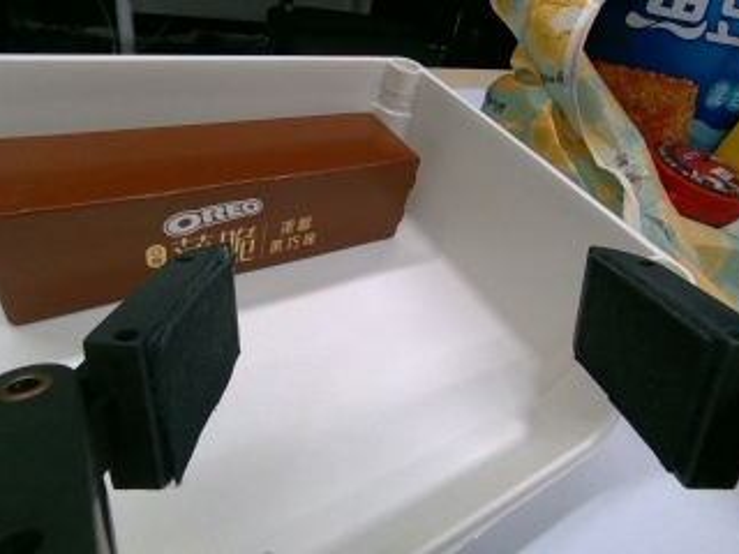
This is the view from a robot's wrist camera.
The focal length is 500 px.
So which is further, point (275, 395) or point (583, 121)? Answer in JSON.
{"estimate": "point (583, 121)"}
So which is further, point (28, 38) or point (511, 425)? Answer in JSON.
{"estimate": "point (28, 38)"}
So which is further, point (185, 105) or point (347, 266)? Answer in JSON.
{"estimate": "point (347, 266)"}
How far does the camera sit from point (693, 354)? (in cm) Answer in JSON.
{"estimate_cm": 7.4}
